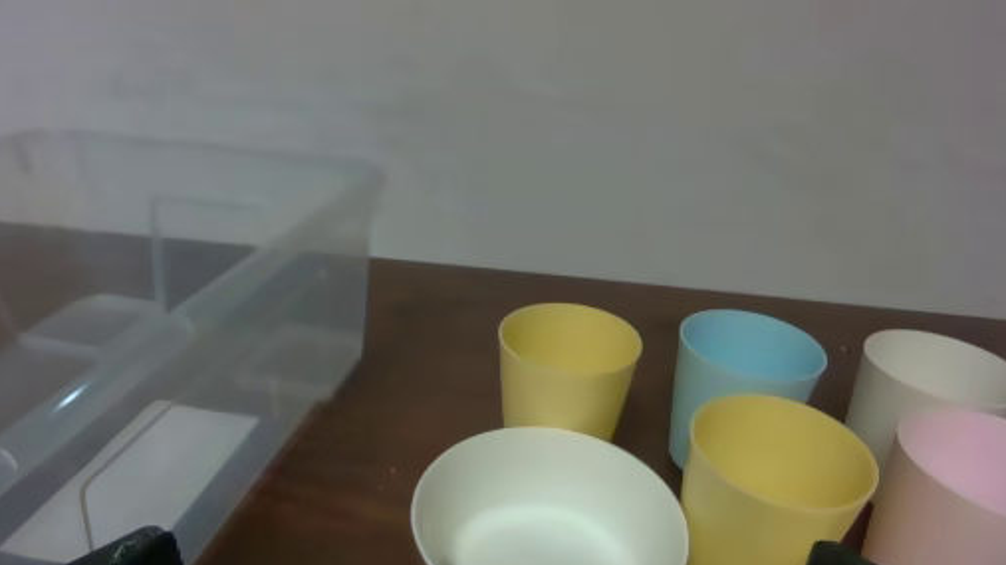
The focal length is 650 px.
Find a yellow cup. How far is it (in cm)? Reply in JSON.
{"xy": [570, 345], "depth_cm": 37.8}
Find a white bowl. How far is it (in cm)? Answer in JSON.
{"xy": [548, 514], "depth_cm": 33.4}
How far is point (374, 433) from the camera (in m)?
0.396
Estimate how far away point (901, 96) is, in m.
0.491
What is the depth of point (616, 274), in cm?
59.9
